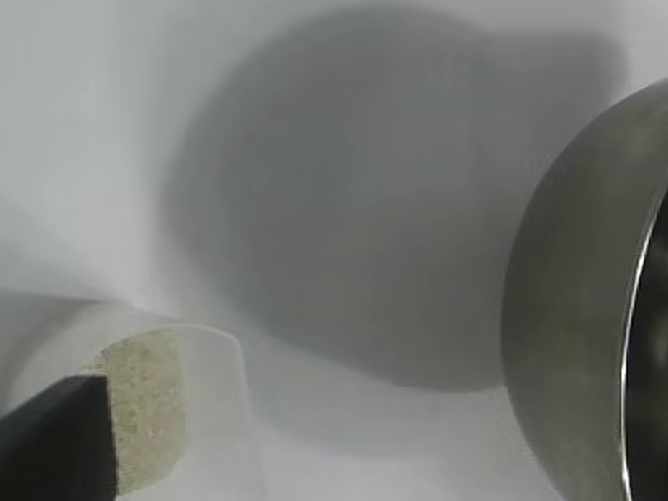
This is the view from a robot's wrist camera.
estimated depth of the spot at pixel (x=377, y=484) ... 37.5 cm
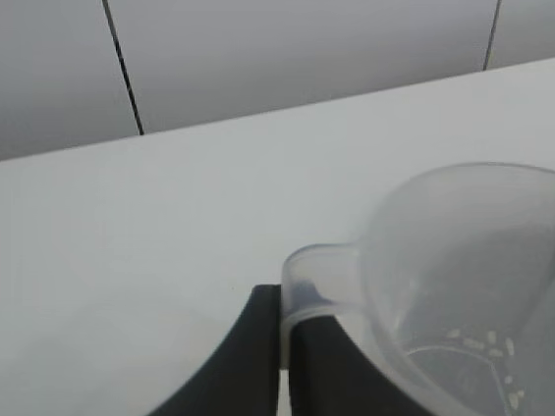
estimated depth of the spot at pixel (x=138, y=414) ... 23.7 cm
